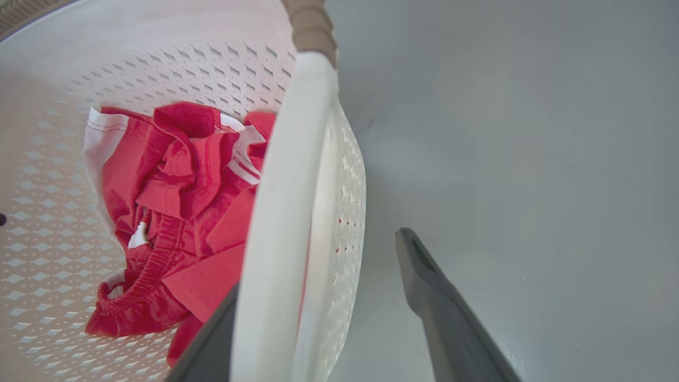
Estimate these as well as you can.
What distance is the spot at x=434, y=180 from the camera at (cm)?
Approximately 19.1 cm
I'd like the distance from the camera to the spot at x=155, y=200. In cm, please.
Approximately 21.1 cm
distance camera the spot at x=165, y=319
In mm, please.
Approximately 226 mm
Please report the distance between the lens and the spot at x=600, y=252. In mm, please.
Approximately 152 mm
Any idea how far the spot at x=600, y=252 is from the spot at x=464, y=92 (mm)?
Approximately 136 mm
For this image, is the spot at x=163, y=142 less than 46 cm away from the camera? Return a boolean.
True
